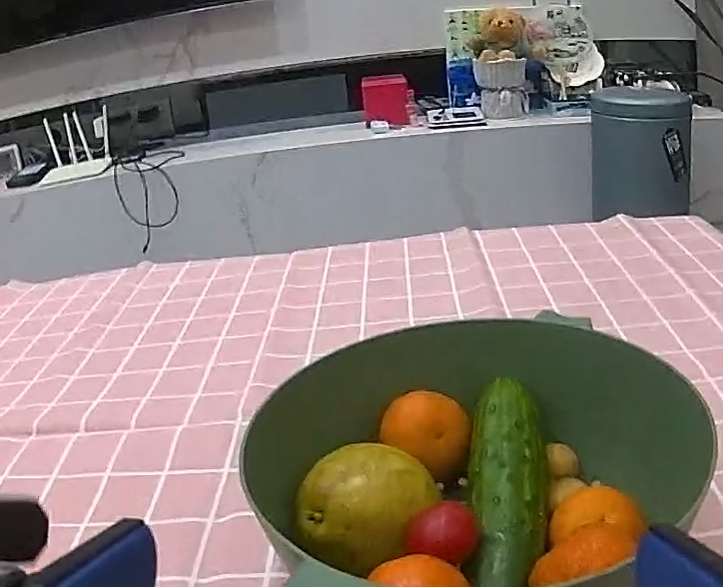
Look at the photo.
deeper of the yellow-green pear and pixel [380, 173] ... pixel [380, 173]
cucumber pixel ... [507, 482]
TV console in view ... yes
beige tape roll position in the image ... not found
